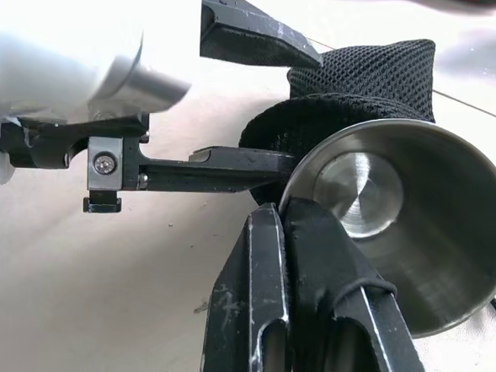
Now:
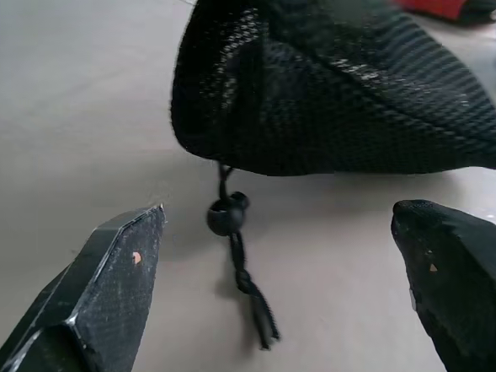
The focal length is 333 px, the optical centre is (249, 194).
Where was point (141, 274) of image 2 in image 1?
on the gripper
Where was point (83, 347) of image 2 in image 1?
on the gripper
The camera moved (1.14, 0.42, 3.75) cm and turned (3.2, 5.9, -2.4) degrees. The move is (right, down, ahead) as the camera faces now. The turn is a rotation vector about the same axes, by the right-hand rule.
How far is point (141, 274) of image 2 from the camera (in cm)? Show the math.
In image 1: it moves with the camera, so can't triangulate
Estimated depth ≈ 8.2 cm
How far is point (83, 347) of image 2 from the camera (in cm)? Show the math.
In image 1: it moves with the camera, so can't triangulate
Estimated depth ≈ 5.7 cm
